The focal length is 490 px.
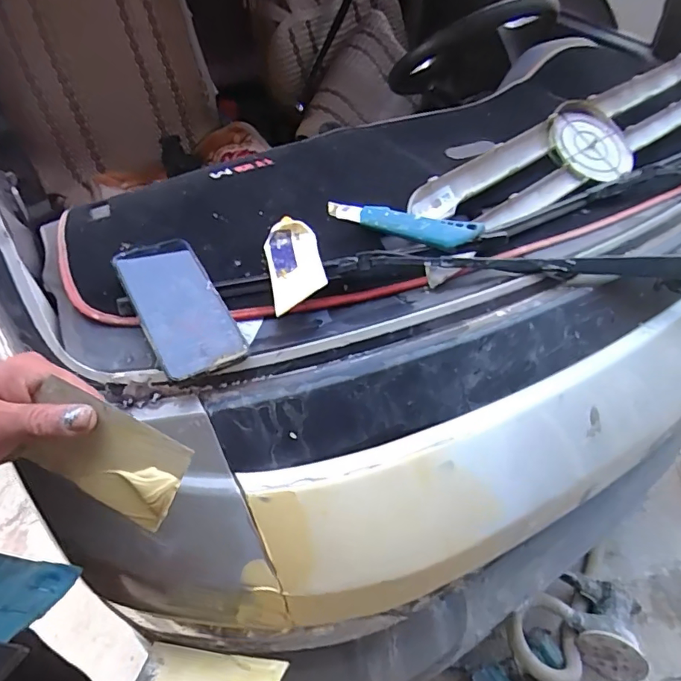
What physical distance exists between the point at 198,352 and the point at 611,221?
0.562 metres

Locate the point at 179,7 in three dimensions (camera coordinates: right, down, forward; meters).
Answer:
(-0.425, -0.877, 1.287)

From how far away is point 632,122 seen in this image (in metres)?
0.782

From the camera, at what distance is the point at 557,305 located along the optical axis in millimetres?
560

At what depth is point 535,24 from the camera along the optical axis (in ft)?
3.356

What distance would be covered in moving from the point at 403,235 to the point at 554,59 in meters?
0.584

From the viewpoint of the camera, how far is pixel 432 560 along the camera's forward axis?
502 millimetres

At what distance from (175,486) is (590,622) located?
1159 millimetres

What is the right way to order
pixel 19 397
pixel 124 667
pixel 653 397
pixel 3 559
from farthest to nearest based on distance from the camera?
1. pixel 124 667
2. pixel 653 397
3. pixel 3 559
4. pixel 19 397

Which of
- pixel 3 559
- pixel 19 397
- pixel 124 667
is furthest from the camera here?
pixel 124 667

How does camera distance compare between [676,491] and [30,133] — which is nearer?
[30,133]

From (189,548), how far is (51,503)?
12.3cm

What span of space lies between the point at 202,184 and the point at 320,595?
0.513m

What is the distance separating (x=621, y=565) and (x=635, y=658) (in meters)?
0.295

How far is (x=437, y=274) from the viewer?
0.550 meters

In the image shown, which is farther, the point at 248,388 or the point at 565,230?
the point at 565,230

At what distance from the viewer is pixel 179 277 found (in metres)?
0.492

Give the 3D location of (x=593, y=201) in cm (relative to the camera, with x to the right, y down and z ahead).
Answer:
(34.7, -19.0, 67.2)

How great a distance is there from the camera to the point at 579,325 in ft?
1.896

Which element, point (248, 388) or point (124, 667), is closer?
point (248, 388)

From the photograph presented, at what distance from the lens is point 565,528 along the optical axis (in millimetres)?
833

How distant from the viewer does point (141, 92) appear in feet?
4.206

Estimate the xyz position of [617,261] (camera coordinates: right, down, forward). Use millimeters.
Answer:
(326, -93, 575)
